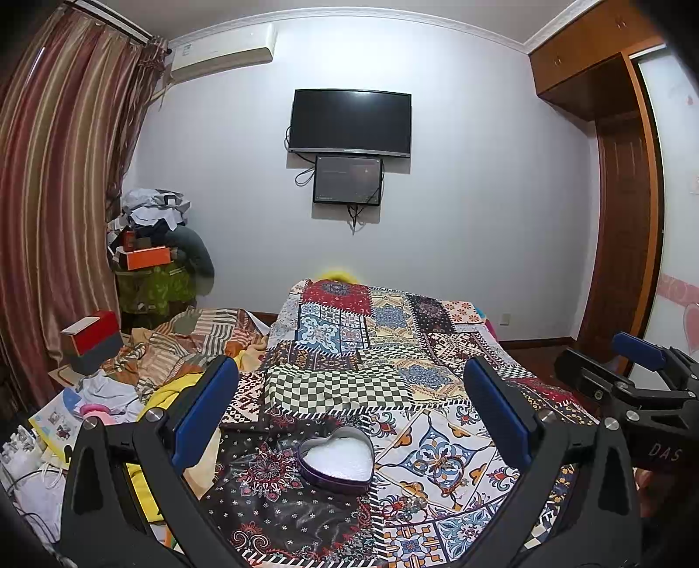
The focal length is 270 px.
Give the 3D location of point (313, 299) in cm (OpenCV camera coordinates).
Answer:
(-12.0, 5.6, 86.9)

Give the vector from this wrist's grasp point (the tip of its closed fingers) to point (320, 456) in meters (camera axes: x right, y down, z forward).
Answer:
(-0.040, 0.191, 0.161)

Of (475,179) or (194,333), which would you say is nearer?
(194,333)

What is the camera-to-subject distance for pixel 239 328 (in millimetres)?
1058

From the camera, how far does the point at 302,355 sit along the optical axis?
0.665m

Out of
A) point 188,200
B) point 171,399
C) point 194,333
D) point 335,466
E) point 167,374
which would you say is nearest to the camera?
point 335,466

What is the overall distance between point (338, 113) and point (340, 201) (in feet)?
1.841

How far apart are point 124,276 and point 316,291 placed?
1292mm

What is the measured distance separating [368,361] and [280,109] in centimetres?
160.8

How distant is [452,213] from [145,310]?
79.39 inches

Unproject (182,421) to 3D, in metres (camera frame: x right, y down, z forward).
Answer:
(-0.053, 0.044, 0.064)

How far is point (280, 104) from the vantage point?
1.428 meters

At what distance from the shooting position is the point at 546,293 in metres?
1.716

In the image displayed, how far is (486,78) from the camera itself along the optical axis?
4.398ft

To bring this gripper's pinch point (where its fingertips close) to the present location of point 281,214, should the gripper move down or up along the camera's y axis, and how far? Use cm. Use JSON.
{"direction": "up", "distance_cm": 45.4}

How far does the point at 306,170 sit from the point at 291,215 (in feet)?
0.968

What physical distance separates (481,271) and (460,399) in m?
1.472

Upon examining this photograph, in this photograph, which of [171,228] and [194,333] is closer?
[194,333]

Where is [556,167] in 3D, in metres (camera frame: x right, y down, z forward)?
(1.583, -0.876, 1.480)

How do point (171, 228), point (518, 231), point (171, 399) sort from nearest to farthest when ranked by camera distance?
point (171, 399) → point (171, 228) → point (518, 231)

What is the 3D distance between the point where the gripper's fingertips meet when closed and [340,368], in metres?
0.503

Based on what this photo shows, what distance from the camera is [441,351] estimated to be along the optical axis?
757mm

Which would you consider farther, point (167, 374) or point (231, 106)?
point (231, 106)

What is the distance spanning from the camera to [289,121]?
4.777 ft

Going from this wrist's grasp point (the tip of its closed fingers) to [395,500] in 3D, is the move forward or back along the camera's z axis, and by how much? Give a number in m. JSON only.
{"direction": "forward", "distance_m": 0.112}

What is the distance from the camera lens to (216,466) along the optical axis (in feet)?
0.911

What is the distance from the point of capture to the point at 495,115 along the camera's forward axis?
141.2 cm
